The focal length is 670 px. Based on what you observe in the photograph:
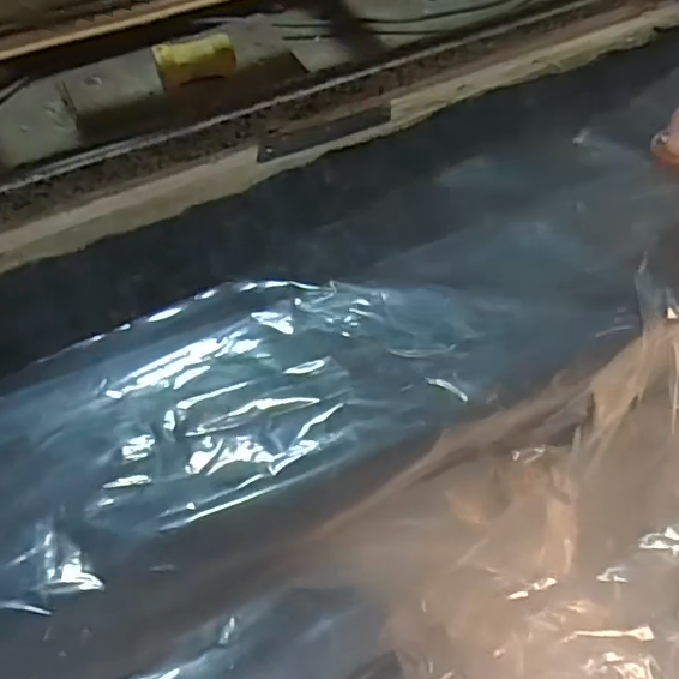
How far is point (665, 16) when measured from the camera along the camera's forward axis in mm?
508

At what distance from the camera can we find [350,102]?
438mm

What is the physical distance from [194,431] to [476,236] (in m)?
0.193

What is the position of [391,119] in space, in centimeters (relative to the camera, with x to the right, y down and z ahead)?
(3.5, -14.7, 44.7)

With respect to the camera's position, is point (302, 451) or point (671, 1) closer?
point (302, 451)

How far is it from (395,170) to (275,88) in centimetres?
9.1

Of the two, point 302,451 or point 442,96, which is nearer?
point 302,451

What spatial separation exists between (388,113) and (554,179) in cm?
12.0

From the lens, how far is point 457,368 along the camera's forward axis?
0.344 meters

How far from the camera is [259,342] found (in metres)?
0.350

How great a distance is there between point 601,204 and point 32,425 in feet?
1.084

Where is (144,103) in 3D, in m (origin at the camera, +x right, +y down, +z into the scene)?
(-0.120, -0.145, 0.412)

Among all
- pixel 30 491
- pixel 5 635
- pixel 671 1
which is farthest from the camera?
pixel 671 1

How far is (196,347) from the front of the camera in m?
0.349

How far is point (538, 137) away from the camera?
1.380ft

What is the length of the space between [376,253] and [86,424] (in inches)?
7.04

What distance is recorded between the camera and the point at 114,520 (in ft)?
0.987

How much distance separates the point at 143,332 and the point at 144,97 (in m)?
0.160

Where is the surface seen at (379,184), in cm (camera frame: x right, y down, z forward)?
(2.4, -9.5, 40.8)

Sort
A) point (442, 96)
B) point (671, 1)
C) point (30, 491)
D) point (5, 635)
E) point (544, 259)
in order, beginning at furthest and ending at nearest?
point (671, 1), point (442, 96), point (544, 259), point (30, 491), point (5, 635)

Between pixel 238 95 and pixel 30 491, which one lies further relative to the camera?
pixel 238 95

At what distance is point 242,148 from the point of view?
42.8cm

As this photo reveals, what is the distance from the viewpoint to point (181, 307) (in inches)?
14.30
